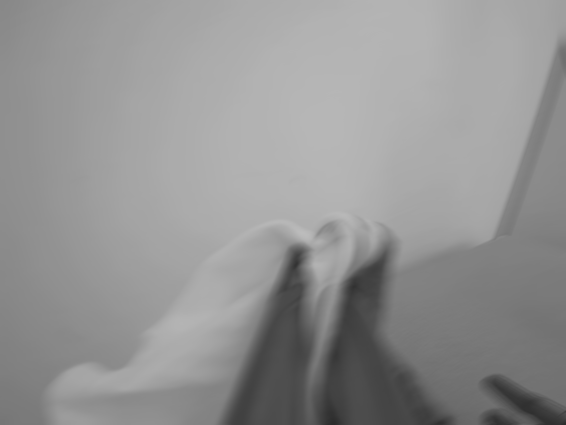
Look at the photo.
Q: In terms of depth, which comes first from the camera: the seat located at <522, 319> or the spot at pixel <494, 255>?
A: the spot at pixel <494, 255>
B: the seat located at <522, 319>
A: B
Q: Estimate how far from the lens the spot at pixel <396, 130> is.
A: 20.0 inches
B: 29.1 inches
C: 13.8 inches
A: B
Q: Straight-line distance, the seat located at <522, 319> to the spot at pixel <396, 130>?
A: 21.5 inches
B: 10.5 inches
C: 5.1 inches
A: A
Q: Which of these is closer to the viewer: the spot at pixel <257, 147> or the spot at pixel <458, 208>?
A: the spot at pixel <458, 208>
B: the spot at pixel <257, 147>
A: B
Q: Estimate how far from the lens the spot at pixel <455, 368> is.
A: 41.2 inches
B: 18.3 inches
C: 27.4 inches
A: B
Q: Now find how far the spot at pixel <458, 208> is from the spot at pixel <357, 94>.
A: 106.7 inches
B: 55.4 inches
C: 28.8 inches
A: C
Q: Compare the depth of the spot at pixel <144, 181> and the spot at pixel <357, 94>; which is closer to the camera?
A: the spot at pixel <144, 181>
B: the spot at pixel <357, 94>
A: A
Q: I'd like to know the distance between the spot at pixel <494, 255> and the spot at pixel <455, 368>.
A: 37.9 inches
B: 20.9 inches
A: B
